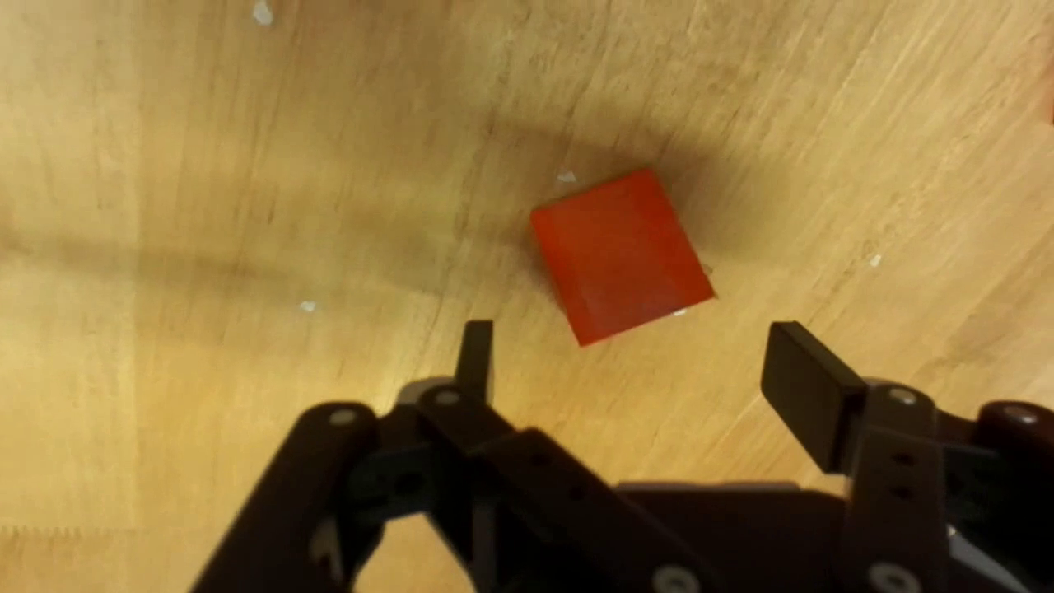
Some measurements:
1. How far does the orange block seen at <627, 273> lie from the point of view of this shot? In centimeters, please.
The estimated depth of the orange block seen at <627, 273> from the camera is 17.4 centimeters.
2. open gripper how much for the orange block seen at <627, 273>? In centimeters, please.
The real-world width of the orange block seen at <627, 273> is close to 4.0 centimeters.
